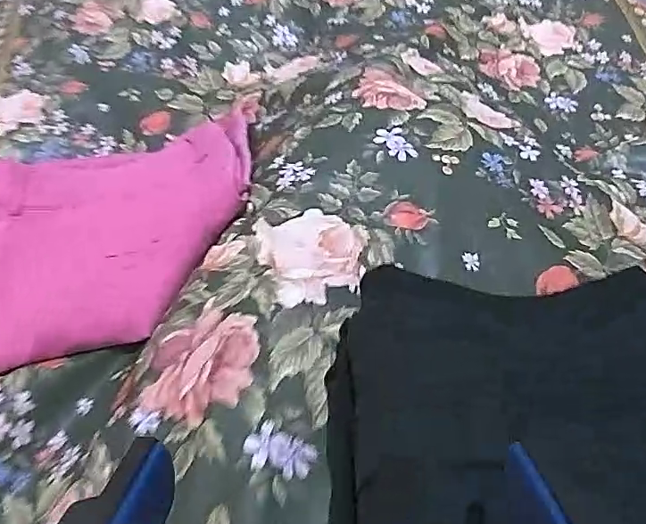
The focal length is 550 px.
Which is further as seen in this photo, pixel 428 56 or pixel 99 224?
pixel 428 56

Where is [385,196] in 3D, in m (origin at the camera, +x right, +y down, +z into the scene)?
(0.033, -0.035, 0.289)

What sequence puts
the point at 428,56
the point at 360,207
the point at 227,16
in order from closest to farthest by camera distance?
the point at 360,207, the point at 428,56, the point at 227,16

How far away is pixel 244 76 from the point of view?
1.631 feet

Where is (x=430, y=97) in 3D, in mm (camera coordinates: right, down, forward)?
(71, -111, 352)

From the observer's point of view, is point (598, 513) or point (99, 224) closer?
point (598, 513)

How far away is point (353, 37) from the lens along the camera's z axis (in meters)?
0.49

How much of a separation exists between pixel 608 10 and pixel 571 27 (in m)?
0.06

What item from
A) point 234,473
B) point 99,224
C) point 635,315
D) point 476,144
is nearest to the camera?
point 234,473

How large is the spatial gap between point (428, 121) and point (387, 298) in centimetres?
14.0

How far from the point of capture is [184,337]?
25.6cm

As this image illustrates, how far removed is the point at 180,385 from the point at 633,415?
0.642ft

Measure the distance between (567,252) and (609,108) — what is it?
0.695 feet

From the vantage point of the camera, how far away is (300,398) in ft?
0.73

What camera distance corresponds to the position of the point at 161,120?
1.511 feet

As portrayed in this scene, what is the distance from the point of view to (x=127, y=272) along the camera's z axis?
13.47 inches

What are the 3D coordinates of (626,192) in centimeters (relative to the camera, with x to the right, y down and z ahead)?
(21.3, -5.2, 34.4)

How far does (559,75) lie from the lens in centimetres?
44.1

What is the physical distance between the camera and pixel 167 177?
398 mm

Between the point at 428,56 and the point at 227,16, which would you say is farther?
the point at 227,16

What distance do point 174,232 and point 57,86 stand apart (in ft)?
0.72

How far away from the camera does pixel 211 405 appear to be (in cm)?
22.0

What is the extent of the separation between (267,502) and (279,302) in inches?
3.65
